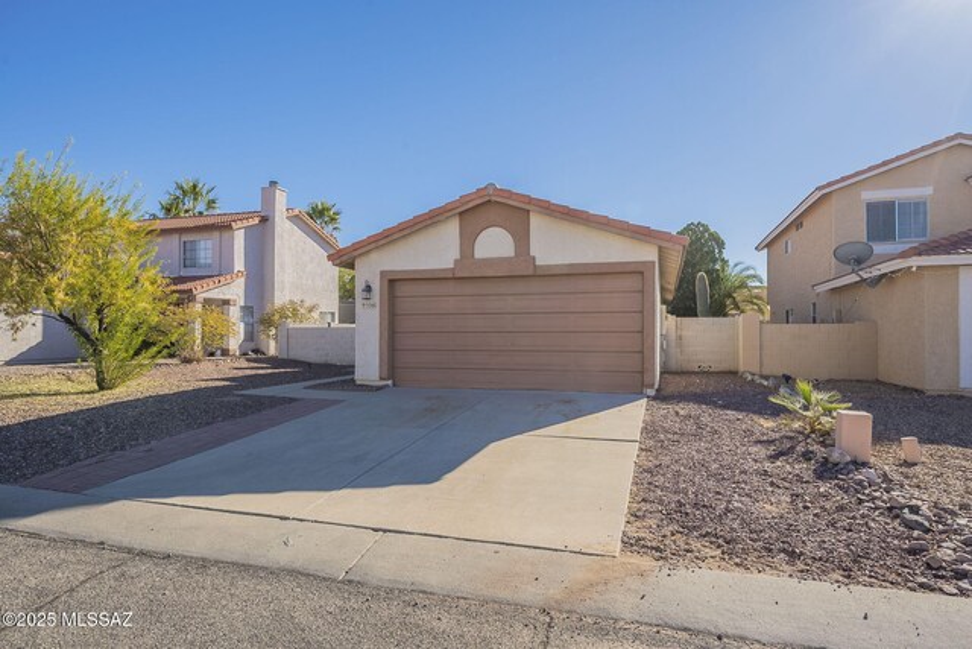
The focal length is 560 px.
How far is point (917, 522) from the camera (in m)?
4.170
